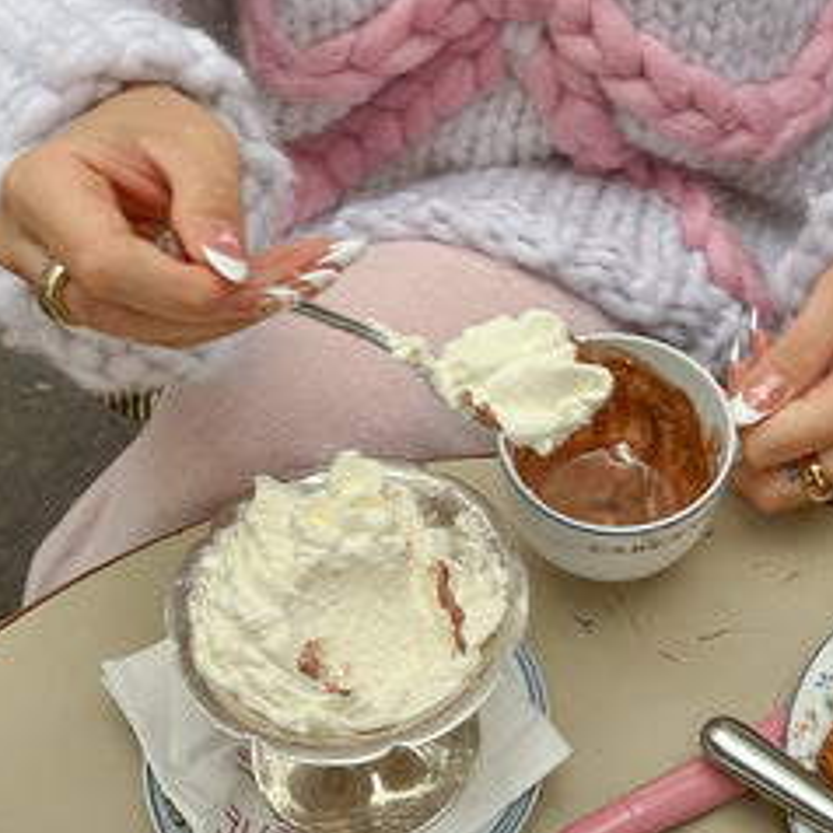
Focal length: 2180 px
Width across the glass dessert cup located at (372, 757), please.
13.1 cm
